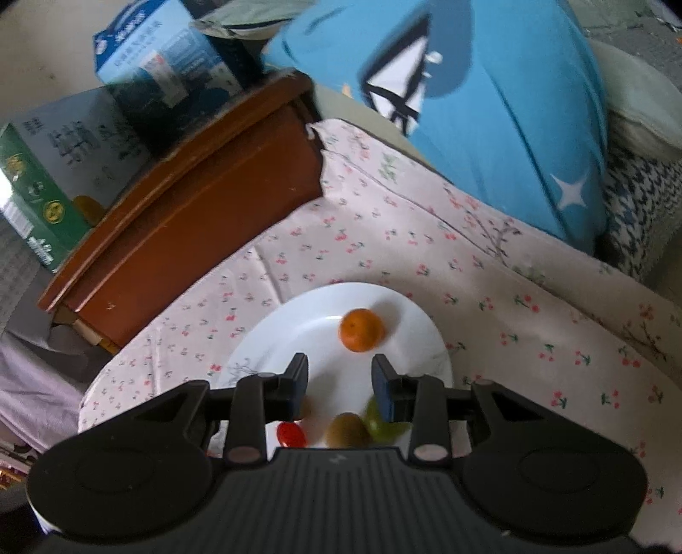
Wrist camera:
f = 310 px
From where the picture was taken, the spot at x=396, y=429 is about 6.9 inches away.
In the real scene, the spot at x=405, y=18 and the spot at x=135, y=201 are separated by 13.4 inches, point to point.
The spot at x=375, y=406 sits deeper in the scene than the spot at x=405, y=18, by 2.9 inches.
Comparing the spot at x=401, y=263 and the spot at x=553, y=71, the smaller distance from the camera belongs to the spot at x=553, y=71.
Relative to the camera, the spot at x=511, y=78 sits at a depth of 3.8 inches.
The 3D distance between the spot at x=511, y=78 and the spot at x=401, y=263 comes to 8.0 inches.
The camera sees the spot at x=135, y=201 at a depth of 12.3 inches.
